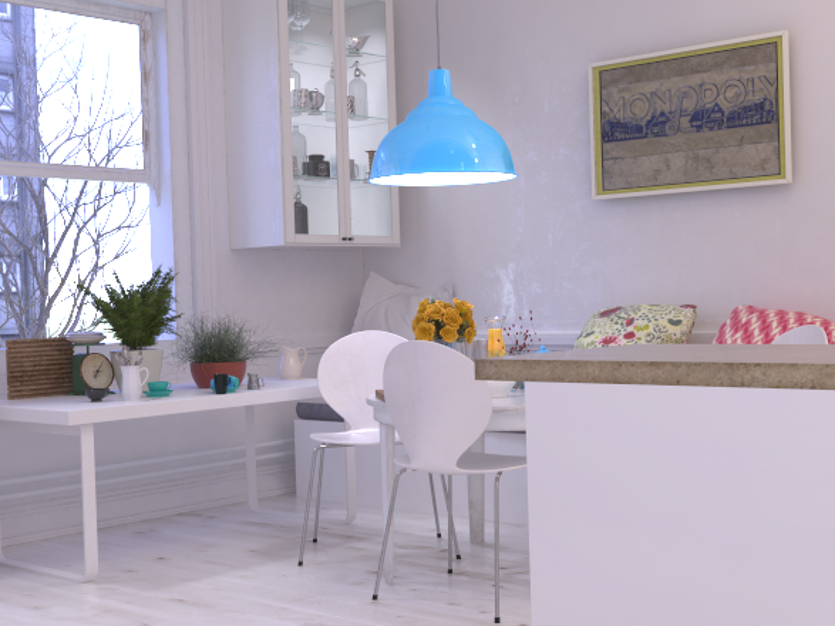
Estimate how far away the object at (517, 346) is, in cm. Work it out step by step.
Edges: (504, 319), (518, 390)
Real size: about 25.8 cm
Apparent size = sqrt((518 - 504)^2 + (390 - 319)^2) = 72 px
Focal length: about 1260 px
Depth = focal length * real size / apparent size = 1260 * 25.8 / 72 = 451.5 cm
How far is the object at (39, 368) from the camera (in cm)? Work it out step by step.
Edges: (5, 368), (71, 368)
Real size: about 26.4 cm
Apparent size = 71 - 5 = 66 px
Depth = focal length * real size / apparent size = 1260 * 26.4 / 66 = 504.0 cm
